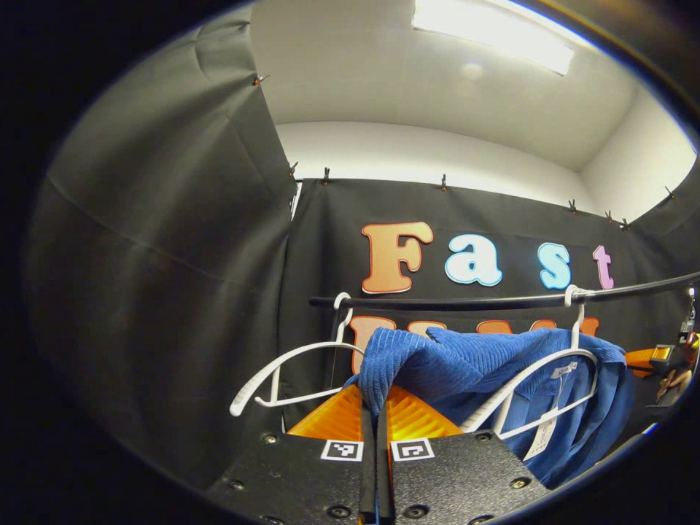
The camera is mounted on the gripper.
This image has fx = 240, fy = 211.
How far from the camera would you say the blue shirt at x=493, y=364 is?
That's 120 millimetres.
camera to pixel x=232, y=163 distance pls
495 millimetres from the camera.
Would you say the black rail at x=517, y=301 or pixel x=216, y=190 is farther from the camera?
Pixel x=216, y=190 is the farther one.
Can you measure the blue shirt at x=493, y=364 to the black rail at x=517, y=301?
About 145 millimetres, straight-line.
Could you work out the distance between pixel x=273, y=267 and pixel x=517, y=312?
I get 885 millimetres.
